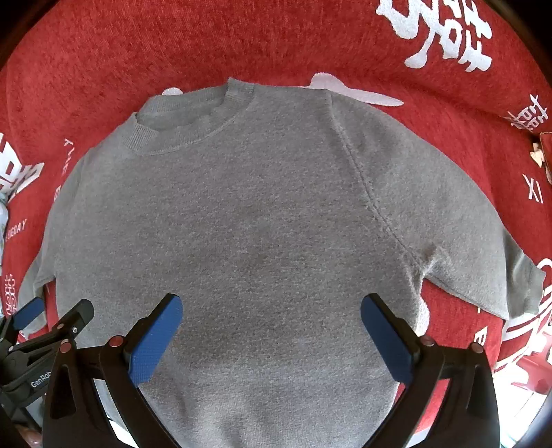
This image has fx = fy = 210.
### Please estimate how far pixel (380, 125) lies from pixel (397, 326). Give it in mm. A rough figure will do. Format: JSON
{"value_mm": 188}

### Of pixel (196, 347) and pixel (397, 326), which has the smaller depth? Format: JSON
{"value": "pixel (397, 326)"}

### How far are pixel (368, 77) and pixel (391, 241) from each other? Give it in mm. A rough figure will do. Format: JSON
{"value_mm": 214}

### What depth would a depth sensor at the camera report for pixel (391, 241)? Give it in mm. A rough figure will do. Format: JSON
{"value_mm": 154}

